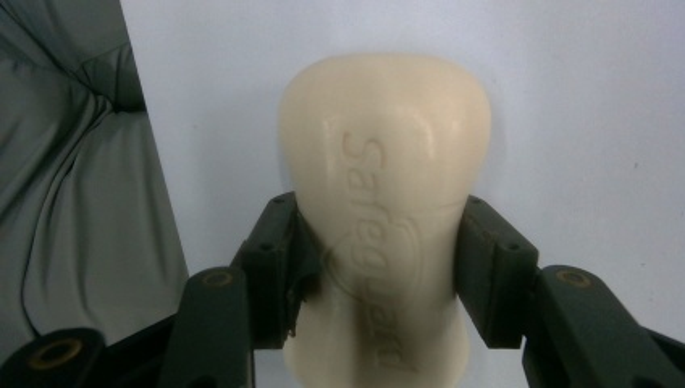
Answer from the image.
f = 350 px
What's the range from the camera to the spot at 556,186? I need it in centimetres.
10.3 centimetres

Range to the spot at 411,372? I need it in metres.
0.087 metres

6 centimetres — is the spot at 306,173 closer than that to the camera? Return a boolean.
false

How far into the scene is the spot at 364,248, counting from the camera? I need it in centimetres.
8.0 centimetres

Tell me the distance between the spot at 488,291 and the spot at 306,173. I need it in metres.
0.047 metres

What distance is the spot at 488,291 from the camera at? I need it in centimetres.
7.3 centimetres

